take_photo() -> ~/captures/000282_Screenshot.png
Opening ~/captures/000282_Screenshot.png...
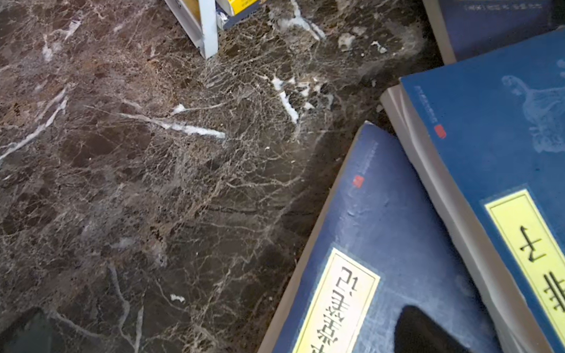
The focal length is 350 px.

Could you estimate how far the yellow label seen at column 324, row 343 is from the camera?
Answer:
Somewhere near 0.213 metres.
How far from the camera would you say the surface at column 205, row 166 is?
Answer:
Roughly 0.253 metres from the viewpoint.
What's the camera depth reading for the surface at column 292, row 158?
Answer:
Somewhere near 0.261 metres.
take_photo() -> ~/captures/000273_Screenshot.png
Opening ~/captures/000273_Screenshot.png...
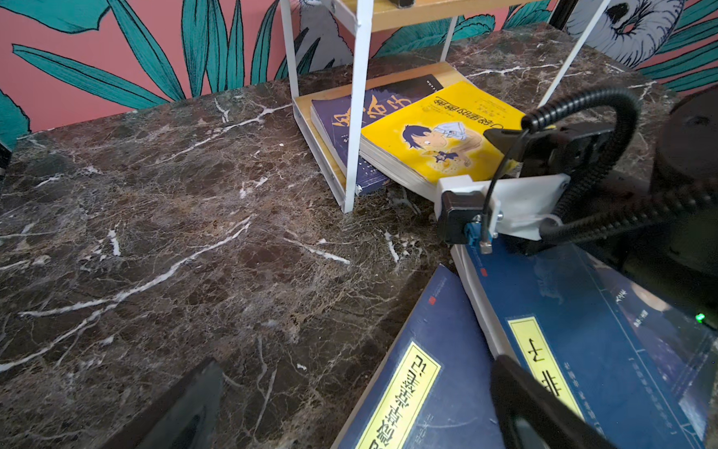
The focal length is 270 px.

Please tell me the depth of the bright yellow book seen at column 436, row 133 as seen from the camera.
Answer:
About 0.329 metres.
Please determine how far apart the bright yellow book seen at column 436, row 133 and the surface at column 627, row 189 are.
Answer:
roughly 0.186 metres
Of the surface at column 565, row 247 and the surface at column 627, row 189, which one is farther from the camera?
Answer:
the surface at column 565, row 247
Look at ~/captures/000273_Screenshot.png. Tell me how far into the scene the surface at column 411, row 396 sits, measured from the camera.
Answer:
It's roughly 0.228 metres from the lens.
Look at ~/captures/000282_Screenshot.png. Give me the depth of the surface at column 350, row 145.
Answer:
Its depth is about 0.246 metres.
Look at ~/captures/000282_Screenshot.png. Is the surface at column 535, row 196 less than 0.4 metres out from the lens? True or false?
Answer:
true
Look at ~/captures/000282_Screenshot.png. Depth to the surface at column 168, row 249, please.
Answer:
Close to 0.237 metres.
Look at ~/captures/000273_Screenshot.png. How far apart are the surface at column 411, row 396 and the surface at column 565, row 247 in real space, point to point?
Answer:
That's roughly 0.204 metres.
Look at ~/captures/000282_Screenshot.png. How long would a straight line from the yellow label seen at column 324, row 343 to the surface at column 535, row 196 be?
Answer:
They're about 0.135 metres apart.
